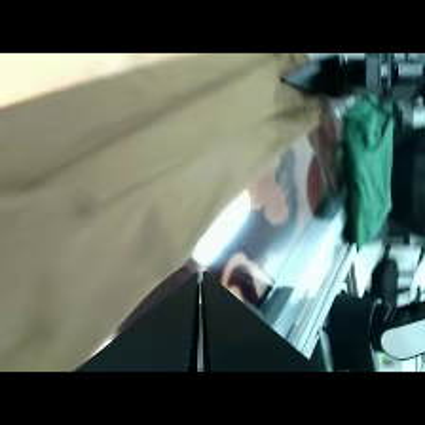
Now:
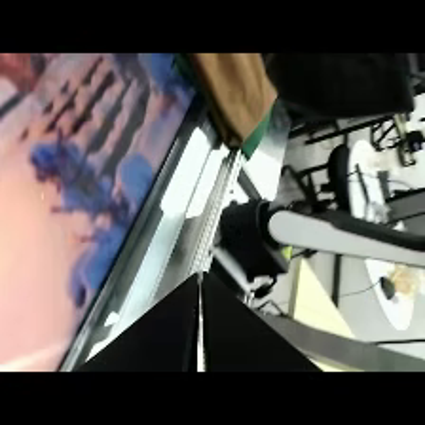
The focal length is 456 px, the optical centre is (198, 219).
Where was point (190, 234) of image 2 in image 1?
[305, 309]
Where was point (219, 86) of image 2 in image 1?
[362, 184]
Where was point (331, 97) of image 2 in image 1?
[420, 216]
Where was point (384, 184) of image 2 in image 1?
out of view
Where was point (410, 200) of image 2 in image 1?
out of view
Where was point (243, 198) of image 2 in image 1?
[345, 289]
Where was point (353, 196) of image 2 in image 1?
hidden
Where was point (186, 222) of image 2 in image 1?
[306, 298]
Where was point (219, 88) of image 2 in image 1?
[362, 186]
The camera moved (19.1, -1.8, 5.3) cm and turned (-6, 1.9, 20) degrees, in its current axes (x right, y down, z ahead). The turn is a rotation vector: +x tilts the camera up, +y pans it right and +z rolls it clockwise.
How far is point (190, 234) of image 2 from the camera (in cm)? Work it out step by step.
Same point in image 1: (305, 309)
Lens distortion: small
Corrected for the turn = (305, 309) rotated by (6, -1.9, -20) degrees = (304, 222)
Shift in x = 304 - 190 = 114 px
Pixels from centre = 304 - 198 = 106 px
Depth = (focal length × move right - pixels from centre × move ahead) / shift = (456 × 19.1 - 106 × 5.3) / 114 = (8709.6 - 561.8) / 114 = 8147.8 / 114 = 71.5 cm
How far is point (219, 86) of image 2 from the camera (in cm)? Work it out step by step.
Same point in image 1: (362, 184)
Lens distortion: small
Corrected for the turn = (362, 184) rotated by (6, -1.9, -20) degrees = (318, 85)
Shift in x = 318 - 219 = 99 px
Pixels from centre = 318 - 198 = 120 px
Depth = (focal length × move right - pixels from centre × move ahead) / shift = (456 × 19.1 - 120 × 5.3) / 99 = (8709.6 - 636) / 99 = 8073.6 / 99 = 81.6 cm
